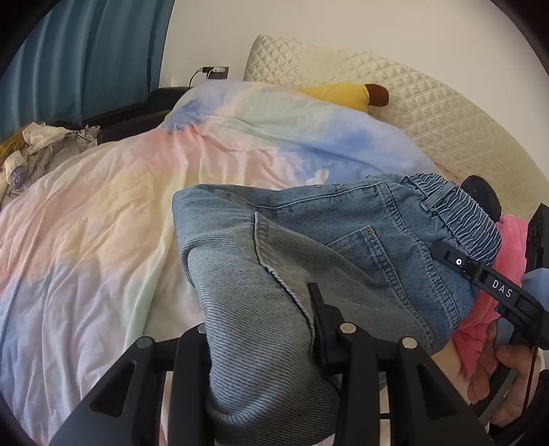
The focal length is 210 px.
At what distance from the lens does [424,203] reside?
0.200 m

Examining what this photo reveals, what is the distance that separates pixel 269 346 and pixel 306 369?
18 millimetres

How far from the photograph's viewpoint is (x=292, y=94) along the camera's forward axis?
0.464m

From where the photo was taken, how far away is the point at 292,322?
0.080 metres

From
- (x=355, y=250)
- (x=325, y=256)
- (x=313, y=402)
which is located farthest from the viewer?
(x=355, y=250)

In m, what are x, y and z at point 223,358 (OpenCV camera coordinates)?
(-0.018, 0.043, 0.063)

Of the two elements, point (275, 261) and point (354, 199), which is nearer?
point (275, 261)

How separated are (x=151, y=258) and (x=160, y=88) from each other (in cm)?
159.8

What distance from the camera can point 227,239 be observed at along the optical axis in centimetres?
11.0

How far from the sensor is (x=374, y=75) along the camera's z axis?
55.8 centimetres

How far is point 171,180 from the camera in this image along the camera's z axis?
14.84 inches

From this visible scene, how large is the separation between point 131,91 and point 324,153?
159.7cm

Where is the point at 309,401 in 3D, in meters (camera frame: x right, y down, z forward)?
(0.013, 0.063, 0.061)

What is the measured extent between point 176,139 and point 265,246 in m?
0.546

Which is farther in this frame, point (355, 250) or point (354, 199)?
point (354, 199)

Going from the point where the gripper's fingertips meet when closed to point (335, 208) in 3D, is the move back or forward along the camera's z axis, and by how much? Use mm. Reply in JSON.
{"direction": "forward", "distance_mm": 77}

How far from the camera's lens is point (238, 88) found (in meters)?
0.525

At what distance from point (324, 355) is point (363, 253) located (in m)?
0.127

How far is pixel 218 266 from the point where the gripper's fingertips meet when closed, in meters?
0.048

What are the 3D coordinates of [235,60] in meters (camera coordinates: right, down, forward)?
(-0.219, -0.969, 0.864)

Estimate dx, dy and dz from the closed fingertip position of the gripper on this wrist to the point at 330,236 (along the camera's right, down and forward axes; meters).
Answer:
(0.052, -0.033, 0.057)

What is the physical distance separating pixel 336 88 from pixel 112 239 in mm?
728

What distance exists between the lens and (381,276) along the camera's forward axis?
16.6 cm

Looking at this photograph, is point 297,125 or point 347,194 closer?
point 347,194

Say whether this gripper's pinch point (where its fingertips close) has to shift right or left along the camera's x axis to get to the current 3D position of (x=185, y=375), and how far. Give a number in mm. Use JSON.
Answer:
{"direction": "left", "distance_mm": 28}

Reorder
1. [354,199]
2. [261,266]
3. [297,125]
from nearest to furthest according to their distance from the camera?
[261,266], [354,199], [297,125]

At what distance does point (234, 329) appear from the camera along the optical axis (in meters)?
0.071
